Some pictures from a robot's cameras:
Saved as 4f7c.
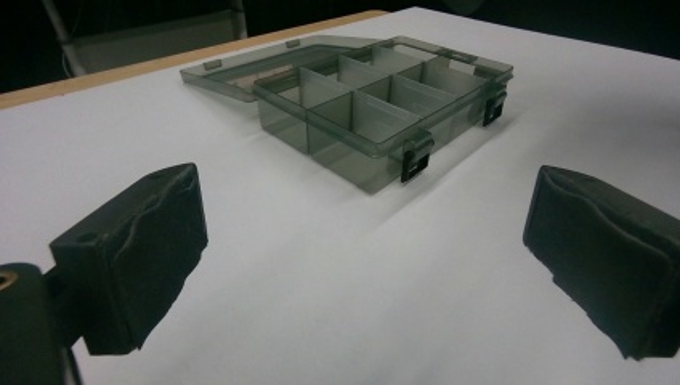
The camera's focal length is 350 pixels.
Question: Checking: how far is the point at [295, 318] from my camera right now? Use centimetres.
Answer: 16.4 centimeters.

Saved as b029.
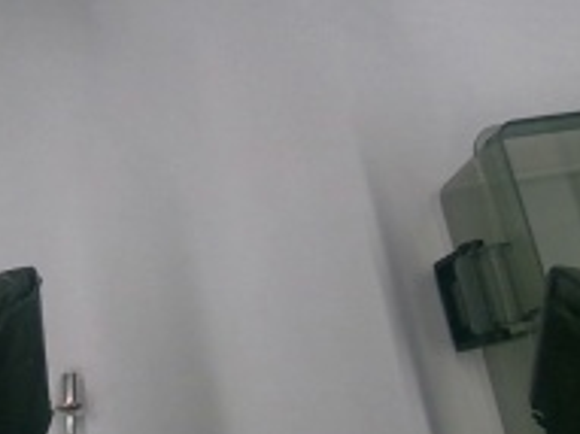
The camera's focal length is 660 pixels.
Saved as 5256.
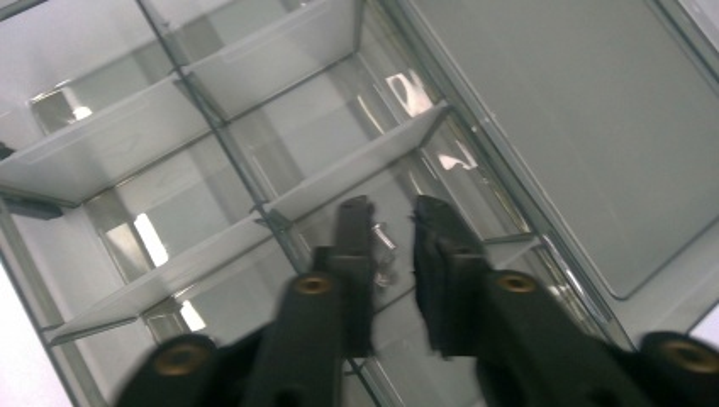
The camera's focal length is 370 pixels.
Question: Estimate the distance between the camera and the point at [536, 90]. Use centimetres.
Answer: 15.0 centimeters.

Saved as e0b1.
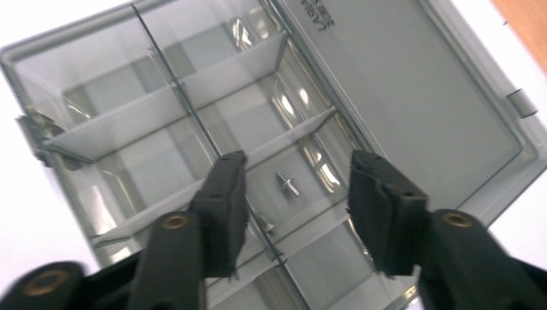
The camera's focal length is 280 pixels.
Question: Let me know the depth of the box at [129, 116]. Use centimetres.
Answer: 13.7 centimeters.

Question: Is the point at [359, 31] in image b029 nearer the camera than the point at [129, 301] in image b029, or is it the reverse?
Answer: The point at [129, 301] in image b029.

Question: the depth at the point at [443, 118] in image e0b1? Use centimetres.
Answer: 19.2 centimeters.

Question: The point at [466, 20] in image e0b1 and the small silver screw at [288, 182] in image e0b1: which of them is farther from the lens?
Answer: The point at [466, 20] in image e0b1.

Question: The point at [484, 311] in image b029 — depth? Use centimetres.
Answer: 17.1 centimeters.

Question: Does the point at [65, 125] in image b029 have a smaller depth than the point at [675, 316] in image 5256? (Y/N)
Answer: N.

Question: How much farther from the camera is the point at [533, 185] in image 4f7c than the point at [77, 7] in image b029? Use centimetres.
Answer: 4.5 centimeters.

